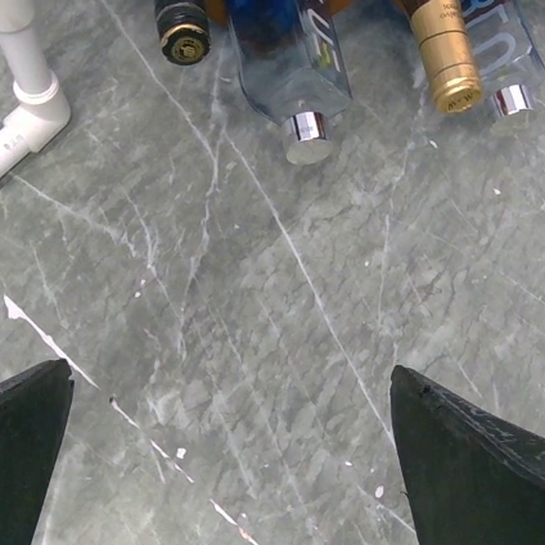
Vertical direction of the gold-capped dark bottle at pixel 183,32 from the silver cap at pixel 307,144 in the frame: up
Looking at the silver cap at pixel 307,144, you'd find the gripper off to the left in this shot.
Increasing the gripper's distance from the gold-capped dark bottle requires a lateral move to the right.
